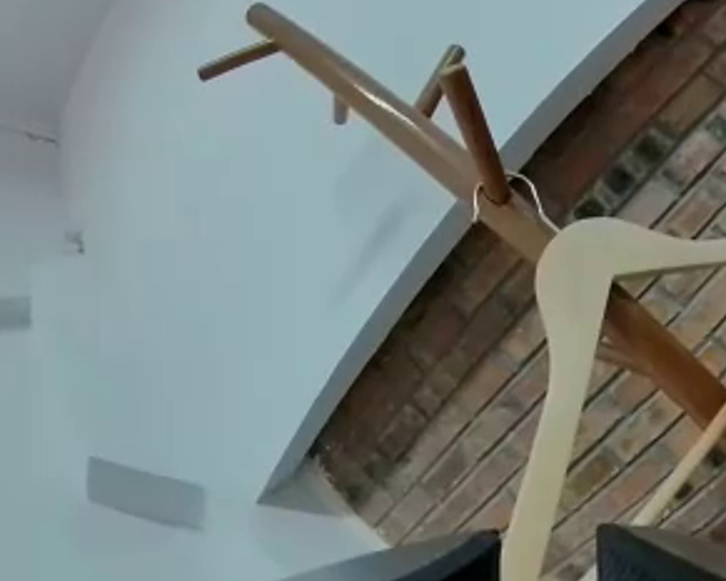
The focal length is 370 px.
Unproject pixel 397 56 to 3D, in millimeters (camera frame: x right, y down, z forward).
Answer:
(25, -322, 509)

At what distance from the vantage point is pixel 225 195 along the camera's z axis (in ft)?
2.273

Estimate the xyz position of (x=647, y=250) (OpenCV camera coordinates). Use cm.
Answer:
(17.2, -3.3, 19.2)

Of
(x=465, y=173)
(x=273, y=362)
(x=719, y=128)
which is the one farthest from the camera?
(x=273, y=362)

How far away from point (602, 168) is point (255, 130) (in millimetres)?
550

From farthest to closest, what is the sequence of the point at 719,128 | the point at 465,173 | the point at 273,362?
the point at 273,362, the point at 719,128, the point at 465,173

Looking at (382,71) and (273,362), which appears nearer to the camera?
(382,71)

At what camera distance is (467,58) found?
449 mm

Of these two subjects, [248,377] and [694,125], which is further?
[248,377]

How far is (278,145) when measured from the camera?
0.624m

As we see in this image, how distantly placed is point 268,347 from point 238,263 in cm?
14.8

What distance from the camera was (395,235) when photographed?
499 mm

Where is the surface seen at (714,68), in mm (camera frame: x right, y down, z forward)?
(466, -372, 366)

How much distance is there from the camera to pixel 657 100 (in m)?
0.420

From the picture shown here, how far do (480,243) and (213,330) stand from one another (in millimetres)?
484

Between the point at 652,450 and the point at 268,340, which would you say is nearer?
the point at 652,450

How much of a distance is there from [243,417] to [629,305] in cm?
65.0

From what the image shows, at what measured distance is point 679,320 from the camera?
0.389m

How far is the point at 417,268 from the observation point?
51.9 centimetres

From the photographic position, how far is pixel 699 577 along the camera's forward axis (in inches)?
1.63

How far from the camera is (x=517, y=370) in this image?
21.00 inches

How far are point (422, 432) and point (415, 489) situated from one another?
0.395 ft

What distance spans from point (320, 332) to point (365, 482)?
0.347 m
